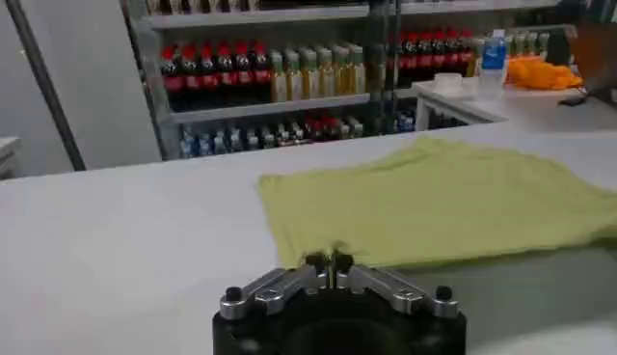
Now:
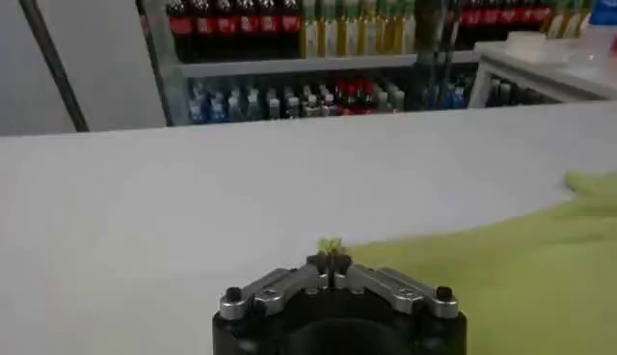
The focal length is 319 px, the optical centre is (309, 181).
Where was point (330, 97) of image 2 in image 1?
[300, 133]
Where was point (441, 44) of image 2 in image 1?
[386, 85]
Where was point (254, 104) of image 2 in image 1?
[236, 142]
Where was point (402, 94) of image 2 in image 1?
[361, 126]
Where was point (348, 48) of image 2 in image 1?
[312, 92]
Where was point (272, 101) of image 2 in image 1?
[251, 139]
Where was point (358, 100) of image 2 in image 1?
[324, 133]
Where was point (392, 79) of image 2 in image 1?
[353, 114]
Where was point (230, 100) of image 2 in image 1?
[216, 140]
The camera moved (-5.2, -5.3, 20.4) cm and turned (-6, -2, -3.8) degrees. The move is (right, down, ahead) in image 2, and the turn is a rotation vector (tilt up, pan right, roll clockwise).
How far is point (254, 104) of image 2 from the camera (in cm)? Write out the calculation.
Match in image 1: (236, 142)
Lens distortion: small
Without the rotation = (236, 142) rotated by (6, 2, 3.8) degrees = (250, 103)
Shift in x = 250 − 254 = -4 px, too small to triangulate
Depth ≈ 119.8 cm
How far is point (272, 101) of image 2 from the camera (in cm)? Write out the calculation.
Match in image 1: (251, 139)
Lens distortion: small
Without the rotation = (251, 139) rotated by (6, 2, 3.8) degrees = (265, 101)
Shift in x = 265 − 272 = -7 px, too small to triangulate
Depth ≈ 122.2 cm
